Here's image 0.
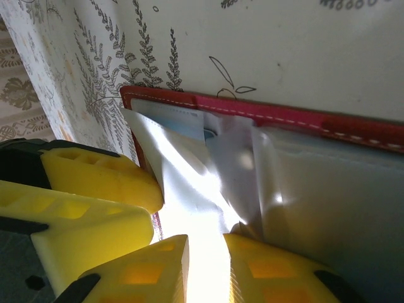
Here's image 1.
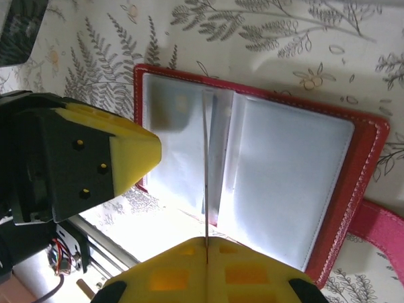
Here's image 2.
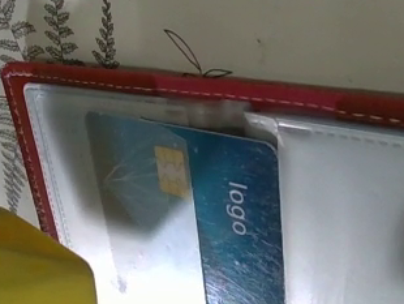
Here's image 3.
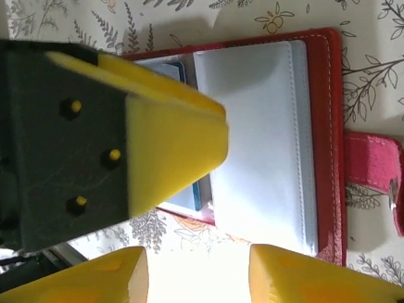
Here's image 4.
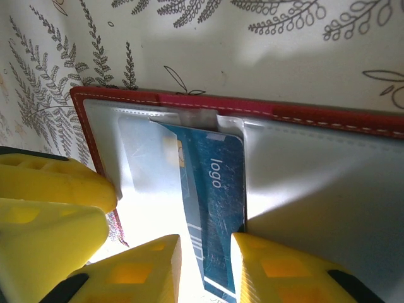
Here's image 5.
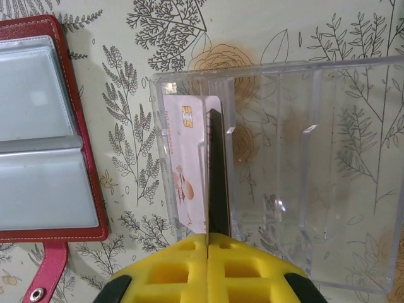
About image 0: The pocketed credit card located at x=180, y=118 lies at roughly 9.1 cm from the camera.
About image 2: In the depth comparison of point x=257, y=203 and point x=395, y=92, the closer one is point x=395, y=92.
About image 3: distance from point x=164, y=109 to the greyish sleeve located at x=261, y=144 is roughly 7.6 cm
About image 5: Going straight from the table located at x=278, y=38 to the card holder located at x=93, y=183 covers 15.6 cm.
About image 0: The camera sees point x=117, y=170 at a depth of 12.8 cm.
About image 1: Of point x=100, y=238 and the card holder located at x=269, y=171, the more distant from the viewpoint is point x=100, y=238.
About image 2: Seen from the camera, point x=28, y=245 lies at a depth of 12.7 cm.
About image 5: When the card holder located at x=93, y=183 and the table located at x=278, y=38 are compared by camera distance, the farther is the card holder.
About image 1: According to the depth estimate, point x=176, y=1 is 15.5 cm from the camera.
